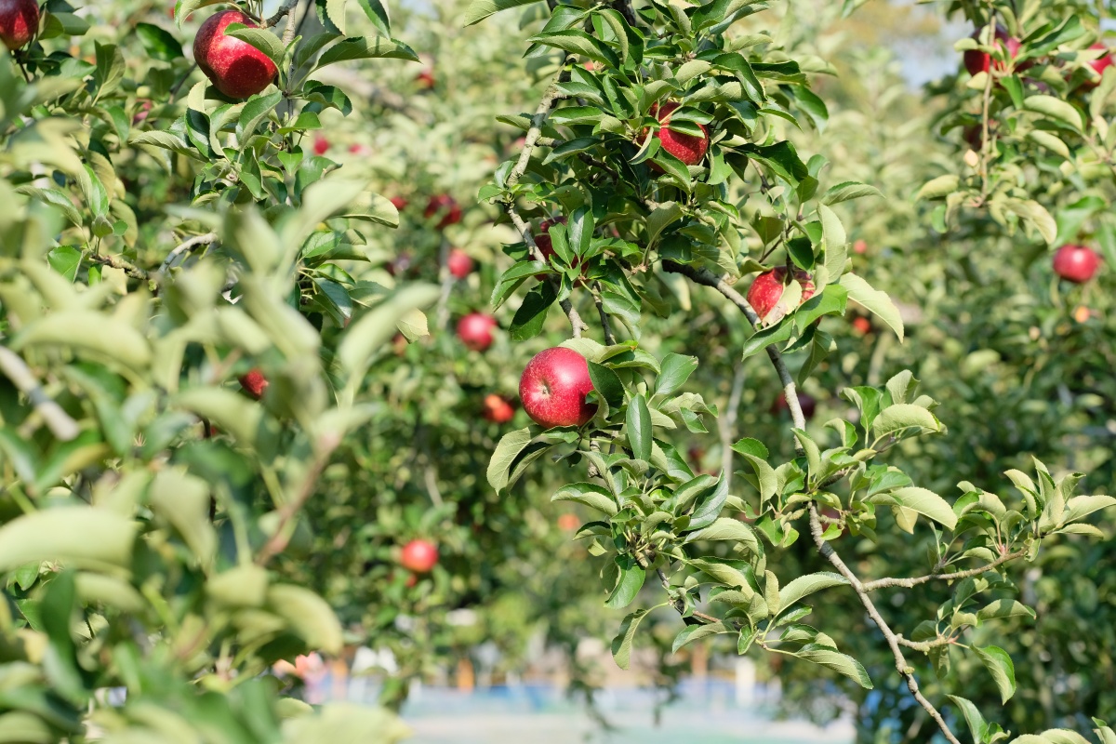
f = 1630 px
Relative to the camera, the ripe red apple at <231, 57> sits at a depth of 1.54 metres.
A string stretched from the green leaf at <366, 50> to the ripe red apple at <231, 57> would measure 0.13 metres.
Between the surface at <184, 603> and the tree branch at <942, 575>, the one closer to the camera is the surface at <184, 603>.
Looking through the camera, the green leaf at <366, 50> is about 1.52 metres away.
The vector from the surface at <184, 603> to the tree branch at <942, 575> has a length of 0.72 metres.
